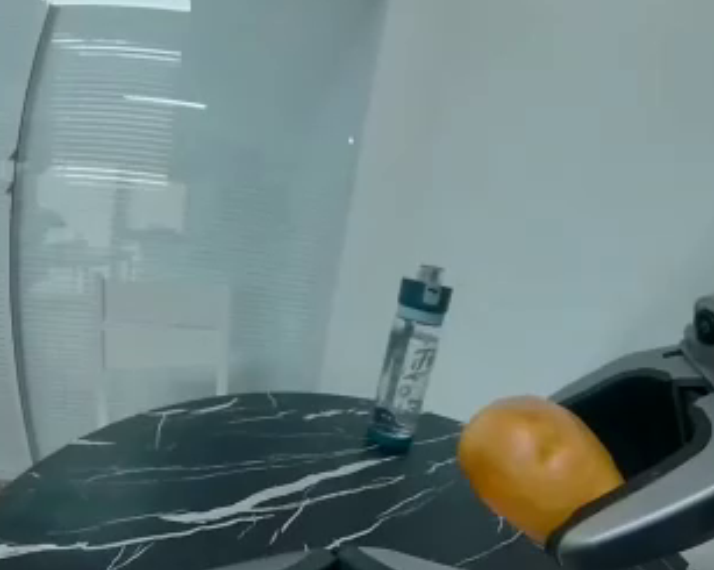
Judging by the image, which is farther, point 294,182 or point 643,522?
point 294,182

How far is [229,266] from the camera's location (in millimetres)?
1148

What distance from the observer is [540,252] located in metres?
0.73

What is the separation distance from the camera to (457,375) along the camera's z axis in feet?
2.81

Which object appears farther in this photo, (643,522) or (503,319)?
(503,319)

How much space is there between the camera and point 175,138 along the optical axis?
3.435 ft

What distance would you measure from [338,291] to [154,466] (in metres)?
1.05

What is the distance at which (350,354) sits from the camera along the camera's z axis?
125.2cm

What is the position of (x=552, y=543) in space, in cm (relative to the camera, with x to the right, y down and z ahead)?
(8.3, 10.0, 10.8)

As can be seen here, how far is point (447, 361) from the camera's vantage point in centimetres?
88.8

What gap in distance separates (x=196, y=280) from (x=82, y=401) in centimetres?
61.9

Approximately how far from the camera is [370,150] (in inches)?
48.51

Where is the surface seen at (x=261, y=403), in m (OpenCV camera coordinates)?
(-0.158, 0.191, 0.539)

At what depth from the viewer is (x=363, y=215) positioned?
4.150ft

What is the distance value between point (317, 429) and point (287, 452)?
8.4 cm

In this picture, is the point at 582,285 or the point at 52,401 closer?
the point at 582,285

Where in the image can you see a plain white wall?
(643, 75)

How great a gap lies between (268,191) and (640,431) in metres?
1.17
